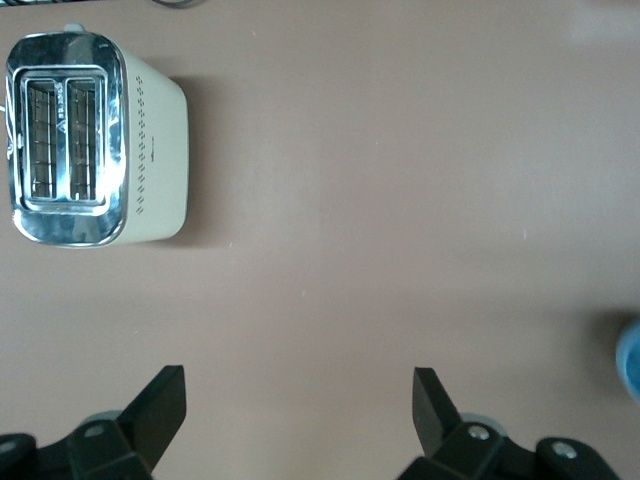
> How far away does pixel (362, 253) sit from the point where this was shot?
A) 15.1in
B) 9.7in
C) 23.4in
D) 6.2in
C) 23.4in
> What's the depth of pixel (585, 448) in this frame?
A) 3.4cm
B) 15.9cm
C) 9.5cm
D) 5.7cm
C) 9.5cm
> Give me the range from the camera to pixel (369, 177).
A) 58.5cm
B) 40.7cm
A) 58.5cm
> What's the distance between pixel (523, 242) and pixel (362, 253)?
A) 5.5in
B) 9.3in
B) 9.3in
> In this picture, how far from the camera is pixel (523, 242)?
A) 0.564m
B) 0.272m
A) 0.564m
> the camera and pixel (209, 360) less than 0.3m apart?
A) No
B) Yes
A) No
